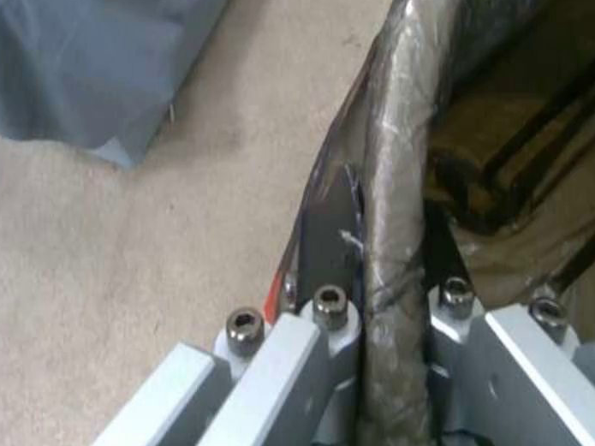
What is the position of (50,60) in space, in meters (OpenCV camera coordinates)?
(-0.226, -0.112, 0.383)

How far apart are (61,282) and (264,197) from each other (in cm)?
27.0

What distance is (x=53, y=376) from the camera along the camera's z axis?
49.3 cm

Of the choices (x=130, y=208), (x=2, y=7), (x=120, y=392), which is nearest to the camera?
(x=2, y=7)

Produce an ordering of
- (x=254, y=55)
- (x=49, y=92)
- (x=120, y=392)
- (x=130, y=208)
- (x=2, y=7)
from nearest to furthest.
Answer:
(x=2, y=7) → (x=49, y=92) → (x=120, y=392) → (x=130, y=208) → (x=254, y=55)

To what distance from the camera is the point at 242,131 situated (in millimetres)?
598

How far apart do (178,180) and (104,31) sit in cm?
21.0

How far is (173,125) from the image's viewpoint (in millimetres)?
619

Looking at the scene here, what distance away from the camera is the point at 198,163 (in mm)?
587

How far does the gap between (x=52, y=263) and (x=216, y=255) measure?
0.220m

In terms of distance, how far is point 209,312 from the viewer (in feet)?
1.647

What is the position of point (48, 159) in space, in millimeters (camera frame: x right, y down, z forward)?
(-369, -71, 626)

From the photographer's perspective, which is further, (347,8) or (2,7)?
(347,8)

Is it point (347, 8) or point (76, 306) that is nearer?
point (76, 306)

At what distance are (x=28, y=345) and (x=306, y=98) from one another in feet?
1.401

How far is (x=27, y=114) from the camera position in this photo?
0.409m

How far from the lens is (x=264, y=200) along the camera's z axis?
21.71 inches

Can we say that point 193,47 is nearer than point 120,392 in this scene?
No

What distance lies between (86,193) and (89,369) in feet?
0.647

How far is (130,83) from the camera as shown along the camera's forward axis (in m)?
0.413

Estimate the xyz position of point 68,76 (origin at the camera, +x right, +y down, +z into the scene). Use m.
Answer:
(-0.215, -0.104, 0.395)

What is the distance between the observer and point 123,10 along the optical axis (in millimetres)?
413

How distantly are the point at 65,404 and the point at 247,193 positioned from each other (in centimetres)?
27.7
